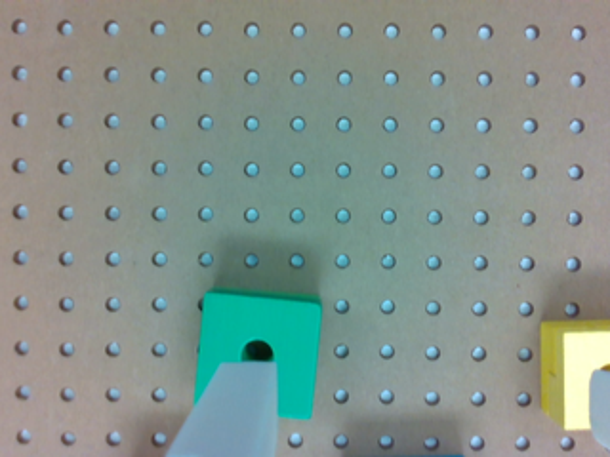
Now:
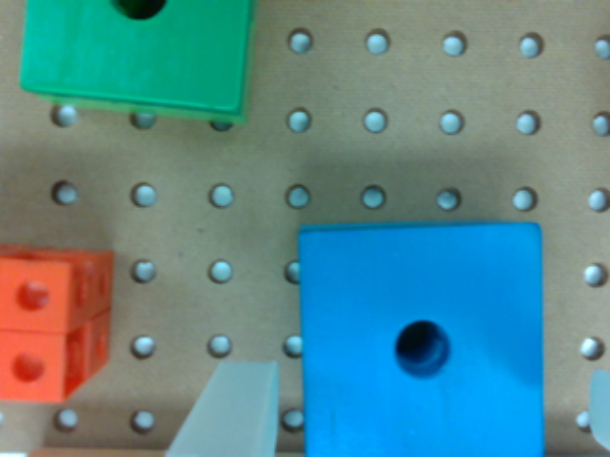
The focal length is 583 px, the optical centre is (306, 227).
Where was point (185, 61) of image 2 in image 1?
[283, 396]
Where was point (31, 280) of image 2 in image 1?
out of view
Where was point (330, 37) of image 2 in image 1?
[360, 350]
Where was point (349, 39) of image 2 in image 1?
[371, 351]
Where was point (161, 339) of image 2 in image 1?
out of view
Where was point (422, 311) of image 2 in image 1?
out of view
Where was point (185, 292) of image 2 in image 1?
out of view
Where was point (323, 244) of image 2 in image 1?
out of view
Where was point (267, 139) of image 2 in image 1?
[323, 409]
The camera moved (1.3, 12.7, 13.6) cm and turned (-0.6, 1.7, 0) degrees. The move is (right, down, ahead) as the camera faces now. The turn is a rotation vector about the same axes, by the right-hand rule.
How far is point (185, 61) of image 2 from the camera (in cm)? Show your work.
Same point in image 1: (283, 396)
Lens distortion: small
Corrected for the turn = (283, 396) rotated by (0.6, -1.7, 0) degrees = (266, 390)
Shift in y = 390 - 61 = 329 px
Pixels from centre = 390 - 227 = 163 px
Depth = (focal length × move down - pixels from centre × move ahead) / shift = (583 × 12.7 - 163 × 13.6) / 329 = (7404.1 - 2216.8) / 329 = 5187.3 / 329 = 15.8 cm
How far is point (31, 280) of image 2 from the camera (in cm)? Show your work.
Same point in image 1: out of view, so can't triangulate
Estimated depth ≈ 15.5 cm
